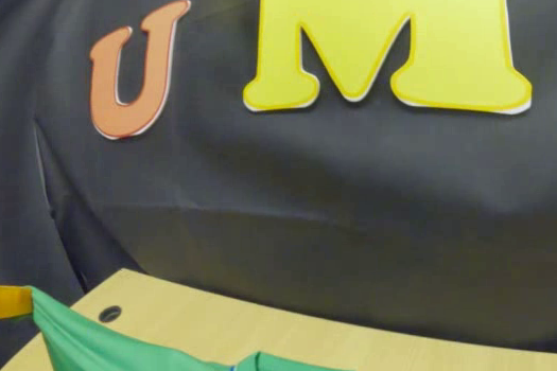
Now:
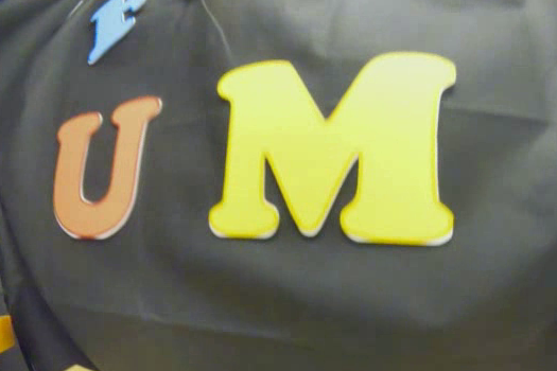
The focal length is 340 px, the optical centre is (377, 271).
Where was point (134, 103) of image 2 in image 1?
[162, 9]
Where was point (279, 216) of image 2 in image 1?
[320, 84]
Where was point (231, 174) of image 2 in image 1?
[265, 49]
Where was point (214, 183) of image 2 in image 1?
[247, 62]
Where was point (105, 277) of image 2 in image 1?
[142, 173]
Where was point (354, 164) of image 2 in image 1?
[405, 26]
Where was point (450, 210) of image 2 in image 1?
[526, 78]
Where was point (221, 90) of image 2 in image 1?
out of view
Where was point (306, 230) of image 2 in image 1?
[350, 96]
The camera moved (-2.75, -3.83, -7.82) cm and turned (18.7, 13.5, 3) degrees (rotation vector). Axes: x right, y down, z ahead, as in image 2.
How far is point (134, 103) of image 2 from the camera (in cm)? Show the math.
Match in image 1: (162, 9)
Lens distortion: too large to triangulate
Estimated depth: about 42.2 cm
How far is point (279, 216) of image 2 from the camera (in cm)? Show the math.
Match in image 1: (320, 84)
Lens distortion: too large to triangulate
Estimated depth: about 45.9 cm
